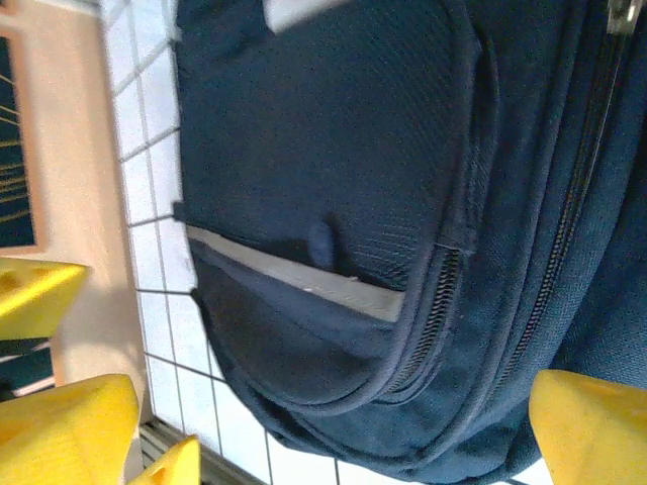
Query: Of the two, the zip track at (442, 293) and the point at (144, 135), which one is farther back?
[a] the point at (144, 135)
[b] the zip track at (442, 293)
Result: a
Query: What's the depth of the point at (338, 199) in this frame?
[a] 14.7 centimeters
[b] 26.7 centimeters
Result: a
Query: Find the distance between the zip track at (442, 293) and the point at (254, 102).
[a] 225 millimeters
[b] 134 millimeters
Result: b
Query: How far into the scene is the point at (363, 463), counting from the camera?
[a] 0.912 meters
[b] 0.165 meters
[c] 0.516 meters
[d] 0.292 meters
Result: b
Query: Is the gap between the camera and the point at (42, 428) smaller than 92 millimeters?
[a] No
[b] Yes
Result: b
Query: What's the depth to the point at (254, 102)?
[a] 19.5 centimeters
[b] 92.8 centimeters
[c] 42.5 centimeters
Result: a
